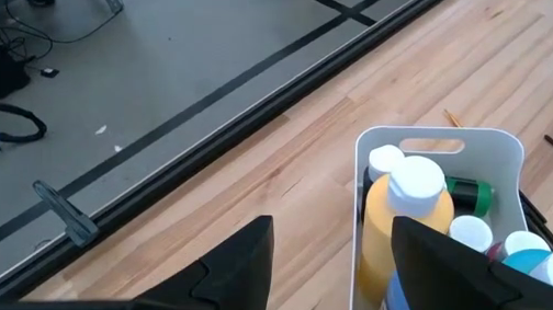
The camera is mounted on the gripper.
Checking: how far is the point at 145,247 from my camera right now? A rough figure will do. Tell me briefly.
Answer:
Looks like 0.37 meters.
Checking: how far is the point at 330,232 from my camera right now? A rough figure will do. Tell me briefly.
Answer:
Looks like 0.34 meters.
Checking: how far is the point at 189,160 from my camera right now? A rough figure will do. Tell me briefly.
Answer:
Looks like 0.40 meters.
